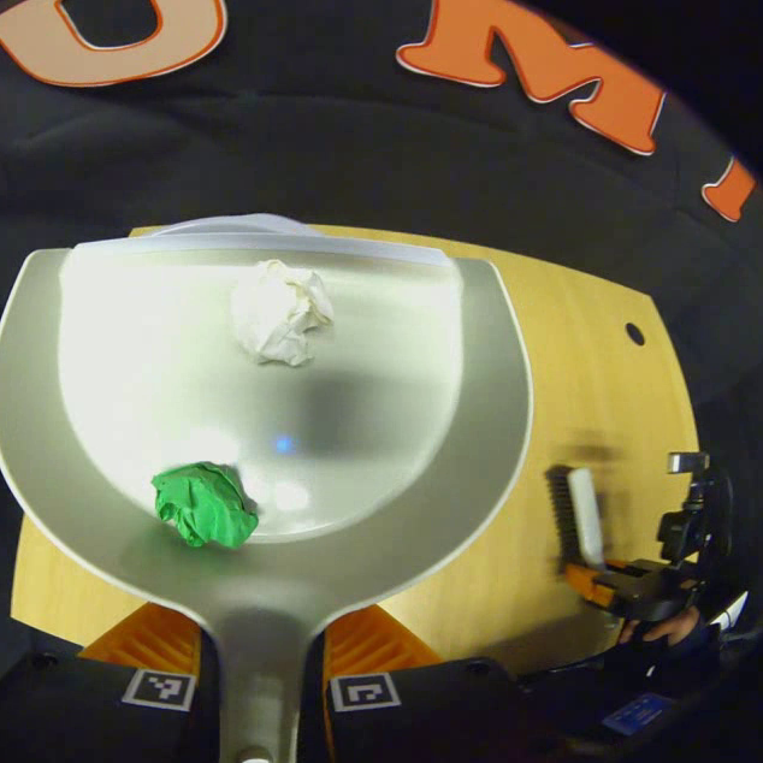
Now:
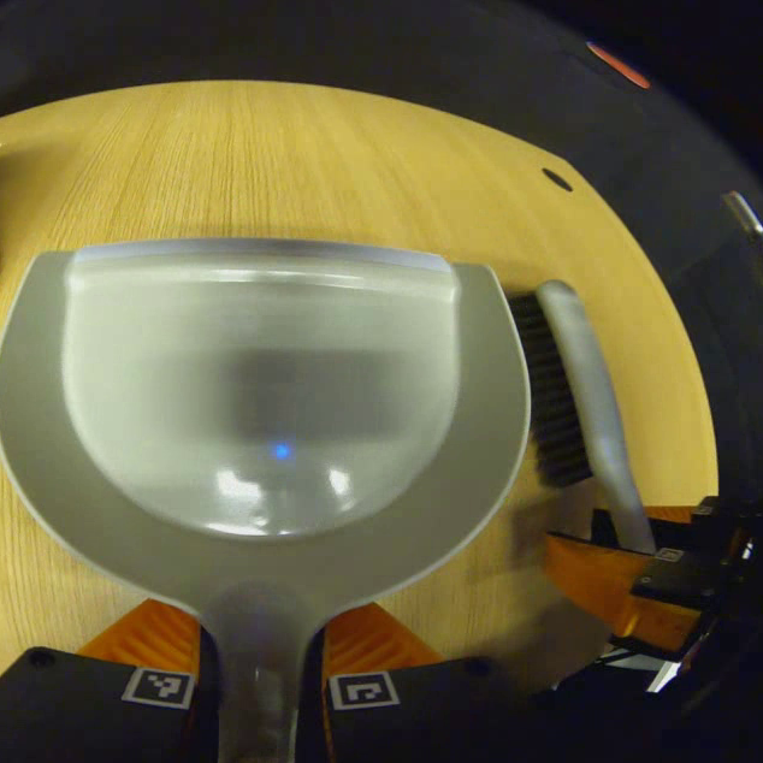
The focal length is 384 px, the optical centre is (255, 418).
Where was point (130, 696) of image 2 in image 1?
on the gripper
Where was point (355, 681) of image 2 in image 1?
on the gripper
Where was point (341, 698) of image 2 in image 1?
on the gripper
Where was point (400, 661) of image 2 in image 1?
on the gripper
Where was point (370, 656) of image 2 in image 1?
on the gripper
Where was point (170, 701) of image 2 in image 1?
on the gripper
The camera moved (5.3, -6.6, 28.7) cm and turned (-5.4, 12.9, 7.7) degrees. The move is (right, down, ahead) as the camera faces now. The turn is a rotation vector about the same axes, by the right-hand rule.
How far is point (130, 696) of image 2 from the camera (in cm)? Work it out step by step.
Match in image 1: it moves with the camera, so can't triangulate
Depth ≈ 5.7 cm
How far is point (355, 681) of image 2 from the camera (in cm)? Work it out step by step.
Match in image 1: it moves with the camera, so can't triangulate
Depth ≈ 6.4 cm
